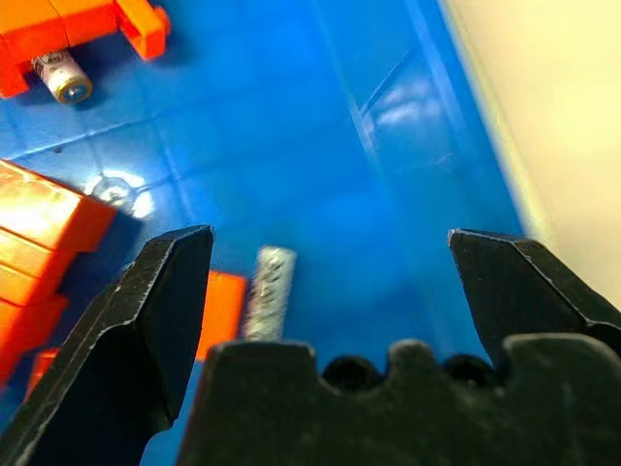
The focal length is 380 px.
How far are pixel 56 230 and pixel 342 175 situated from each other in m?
0.10

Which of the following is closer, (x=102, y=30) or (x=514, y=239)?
(x=514, y=239)

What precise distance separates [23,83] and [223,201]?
0.271 ft

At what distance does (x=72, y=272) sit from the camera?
133 millimetres

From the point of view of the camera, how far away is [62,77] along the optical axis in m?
0.13

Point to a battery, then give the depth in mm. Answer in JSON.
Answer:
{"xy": [270, 291], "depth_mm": 134}

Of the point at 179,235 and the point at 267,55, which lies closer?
the point at 179,235

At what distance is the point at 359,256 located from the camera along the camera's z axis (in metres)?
0.15

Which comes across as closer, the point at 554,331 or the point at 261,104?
the point at 554,331

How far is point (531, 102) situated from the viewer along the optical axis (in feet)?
0.53

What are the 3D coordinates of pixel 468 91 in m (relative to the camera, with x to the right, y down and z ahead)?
(0.044, -0.038, 0.102)

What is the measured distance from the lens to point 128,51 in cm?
14.5

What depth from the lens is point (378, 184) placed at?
150 mm

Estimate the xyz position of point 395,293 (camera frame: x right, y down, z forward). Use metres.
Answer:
(0.035, 0.023, 0.148)

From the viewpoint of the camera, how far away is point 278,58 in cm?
15.3

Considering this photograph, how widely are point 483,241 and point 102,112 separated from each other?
13.7cm

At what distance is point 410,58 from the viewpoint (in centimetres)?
11.3

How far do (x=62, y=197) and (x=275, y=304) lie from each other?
74 mm
